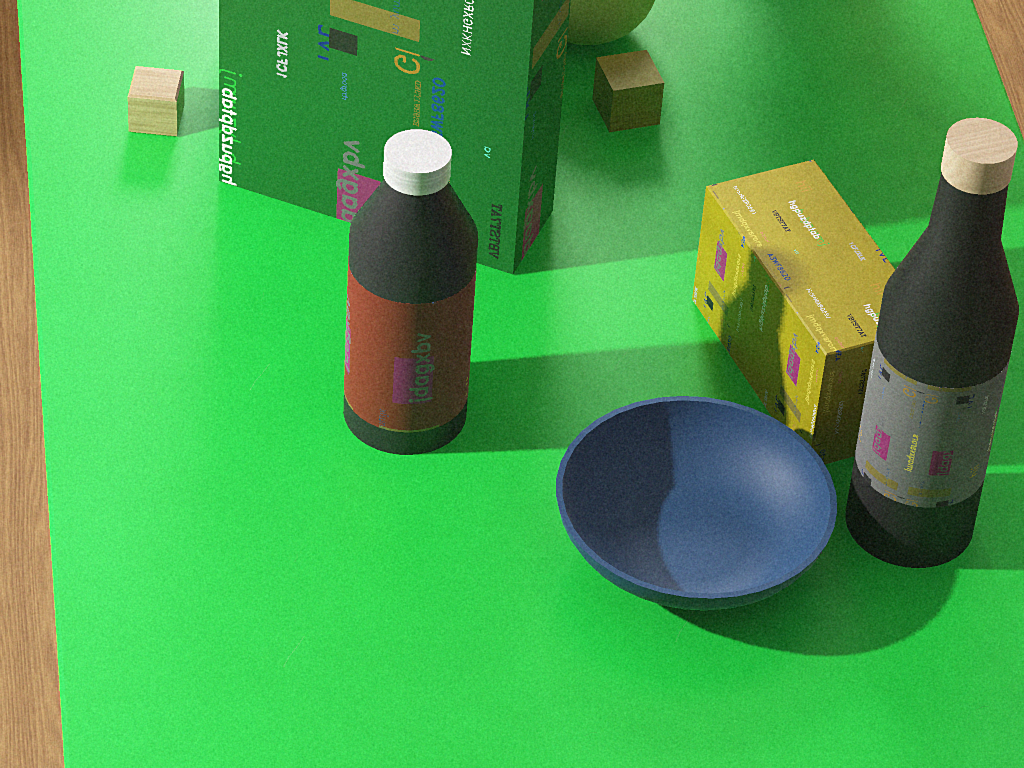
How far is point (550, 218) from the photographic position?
181.9 cm

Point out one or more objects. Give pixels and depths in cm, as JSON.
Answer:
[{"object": "box", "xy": [794, 298], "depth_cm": 167.4}, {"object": "bottle", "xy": [939, 364], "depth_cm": 157.0}]

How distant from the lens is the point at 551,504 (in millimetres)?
1675

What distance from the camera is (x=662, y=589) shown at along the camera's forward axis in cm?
159.4

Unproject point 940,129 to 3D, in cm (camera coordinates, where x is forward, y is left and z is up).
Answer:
(188.8, -22.4, 13.3)

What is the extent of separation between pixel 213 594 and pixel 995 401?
360 mm

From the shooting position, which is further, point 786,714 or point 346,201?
point 346,201

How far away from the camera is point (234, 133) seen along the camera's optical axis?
179.9cm

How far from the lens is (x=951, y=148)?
59.65 inches

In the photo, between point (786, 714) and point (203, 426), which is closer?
point (786, 714)

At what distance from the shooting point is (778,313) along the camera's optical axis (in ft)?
5.533

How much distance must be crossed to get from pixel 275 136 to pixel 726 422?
279 mm

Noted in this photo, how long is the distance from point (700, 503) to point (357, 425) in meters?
0.165

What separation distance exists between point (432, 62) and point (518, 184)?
0.075 m

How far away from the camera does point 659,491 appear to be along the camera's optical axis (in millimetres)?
1679

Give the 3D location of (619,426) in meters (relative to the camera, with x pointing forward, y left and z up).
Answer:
(1.677, -0.050, -0.020)

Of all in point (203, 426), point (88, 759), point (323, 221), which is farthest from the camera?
point (323, 221)

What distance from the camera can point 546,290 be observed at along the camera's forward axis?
178.0 centimetres
